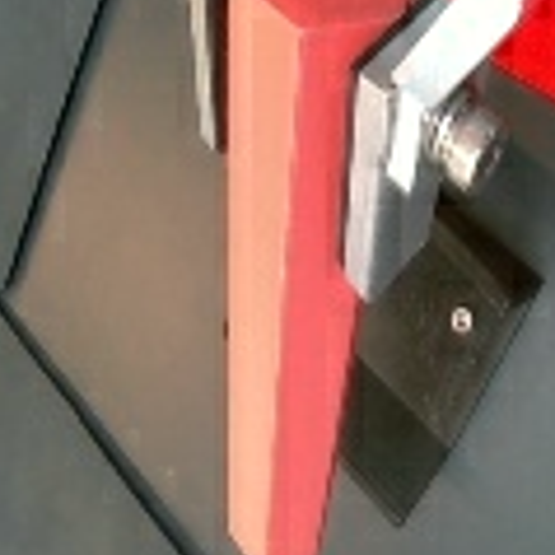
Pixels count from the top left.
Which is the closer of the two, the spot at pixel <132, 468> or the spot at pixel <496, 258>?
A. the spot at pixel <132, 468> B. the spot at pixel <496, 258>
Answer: B
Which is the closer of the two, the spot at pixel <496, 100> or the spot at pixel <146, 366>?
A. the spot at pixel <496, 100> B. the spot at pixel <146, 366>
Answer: A
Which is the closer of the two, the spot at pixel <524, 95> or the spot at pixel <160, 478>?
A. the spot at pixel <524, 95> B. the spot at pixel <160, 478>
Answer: A
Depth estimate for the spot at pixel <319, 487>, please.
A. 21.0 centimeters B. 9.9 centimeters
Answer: A
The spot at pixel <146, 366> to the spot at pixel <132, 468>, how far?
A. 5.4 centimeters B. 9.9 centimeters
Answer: A
